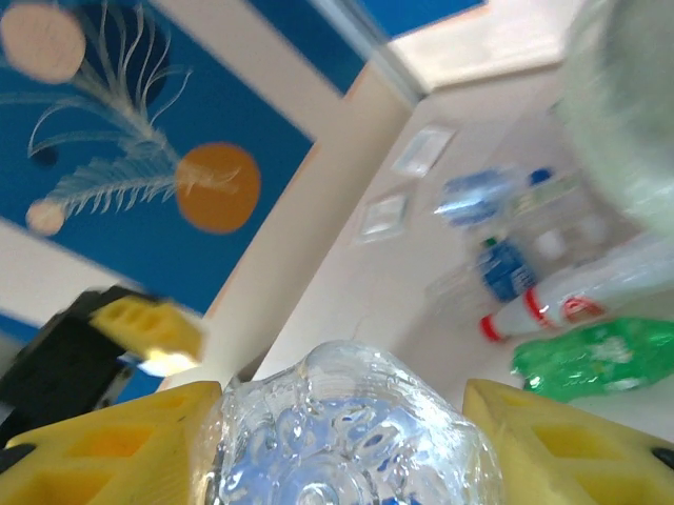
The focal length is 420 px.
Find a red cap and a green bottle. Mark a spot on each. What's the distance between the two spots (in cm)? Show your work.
Red cap: at (488, 328), depth: about 46.2 cm
Green bottle: at (621, 355), depth: about 32.8 cm
Gap in the image plane: about 5.8 cm
Depth gap = 46.2 - 32.8 = 13.4 cm
Total distance = sqrt(gap in the image plane^2 + depth gap^2) = sqrt(5.8^2 + 13.4^2) = 14.6 cm
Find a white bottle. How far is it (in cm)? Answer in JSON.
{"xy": [581, 294], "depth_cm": 38.2}
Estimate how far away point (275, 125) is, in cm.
78.9
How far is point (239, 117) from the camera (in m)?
0.751
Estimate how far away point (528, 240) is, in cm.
45.9
